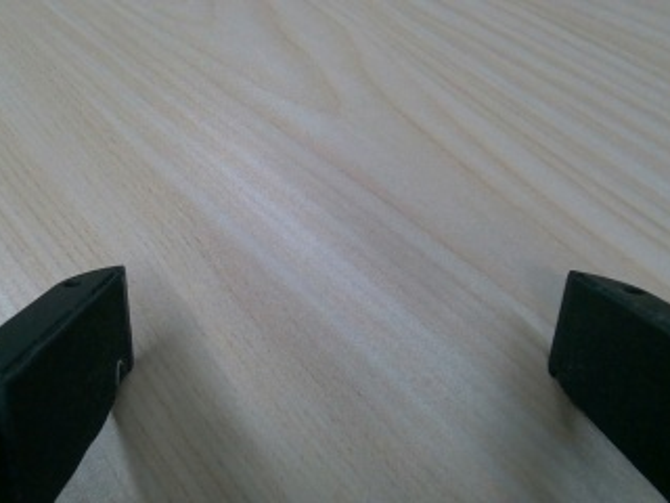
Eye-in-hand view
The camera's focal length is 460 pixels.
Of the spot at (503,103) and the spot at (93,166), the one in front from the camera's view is the spot at (93,166).
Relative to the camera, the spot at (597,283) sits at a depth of eight centimetres.
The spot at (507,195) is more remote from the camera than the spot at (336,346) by two centimetres.
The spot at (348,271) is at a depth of eleven centimetres.
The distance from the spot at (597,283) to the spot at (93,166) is twelve centimetres.
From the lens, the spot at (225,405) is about nine centimetres away.
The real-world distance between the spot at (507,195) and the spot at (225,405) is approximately nine centimetres.
